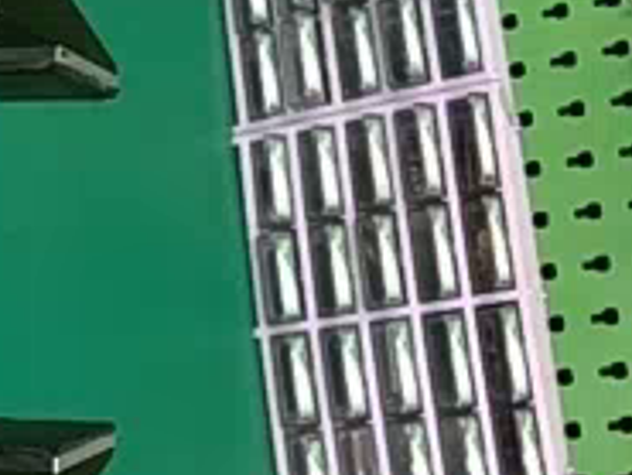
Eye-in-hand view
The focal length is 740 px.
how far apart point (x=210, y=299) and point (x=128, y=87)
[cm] 15.9 cm
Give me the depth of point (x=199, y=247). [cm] 56.7 cm
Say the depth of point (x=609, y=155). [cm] 66.3 cm
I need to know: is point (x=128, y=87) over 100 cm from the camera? no
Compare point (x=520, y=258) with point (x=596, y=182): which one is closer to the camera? point (x=520, y=258)
